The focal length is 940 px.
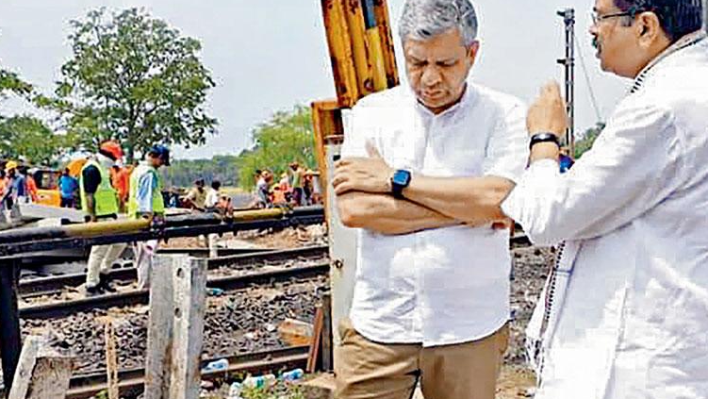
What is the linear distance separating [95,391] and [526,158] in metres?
3.94

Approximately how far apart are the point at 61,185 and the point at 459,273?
1671cm

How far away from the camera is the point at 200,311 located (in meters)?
3.31

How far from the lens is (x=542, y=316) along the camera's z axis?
2.32 m

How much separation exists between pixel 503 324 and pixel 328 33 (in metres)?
2.29

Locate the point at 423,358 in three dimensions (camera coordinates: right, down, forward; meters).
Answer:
(0.21, 0.49, 2.83)

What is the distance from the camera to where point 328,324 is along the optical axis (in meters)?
6.05

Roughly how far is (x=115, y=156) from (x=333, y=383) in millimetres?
9237

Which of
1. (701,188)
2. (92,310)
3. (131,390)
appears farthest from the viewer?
(92,310)

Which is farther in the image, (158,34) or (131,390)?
(158,34)

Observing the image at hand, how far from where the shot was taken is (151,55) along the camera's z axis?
45.6 metres

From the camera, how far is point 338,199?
2837 mm

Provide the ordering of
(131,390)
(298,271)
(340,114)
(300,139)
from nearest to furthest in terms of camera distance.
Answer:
(340,114), (131,390), (298,271), (300,139)

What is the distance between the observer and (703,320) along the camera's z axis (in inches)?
77.9

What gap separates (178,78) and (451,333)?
4364 cm

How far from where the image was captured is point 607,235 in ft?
6.86

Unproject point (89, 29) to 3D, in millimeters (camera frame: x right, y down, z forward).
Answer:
(-12713, -8124, 46188)

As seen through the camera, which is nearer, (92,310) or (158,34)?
(92,310)

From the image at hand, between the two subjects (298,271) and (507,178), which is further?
(298,271)

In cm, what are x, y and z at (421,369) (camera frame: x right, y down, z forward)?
(21, 52, 284)

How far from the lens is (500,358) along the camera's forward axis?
9.92ft

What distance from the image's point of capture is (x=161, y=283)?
3.34 metres

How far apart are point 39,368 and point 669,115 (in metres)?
1.72
